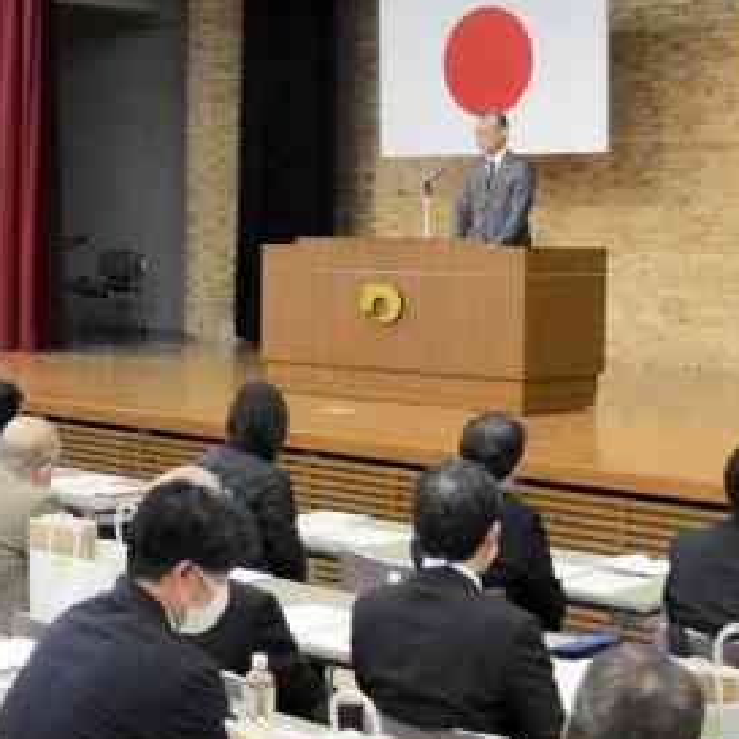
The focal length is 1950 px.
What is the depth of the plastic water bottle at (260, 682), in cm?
378.5
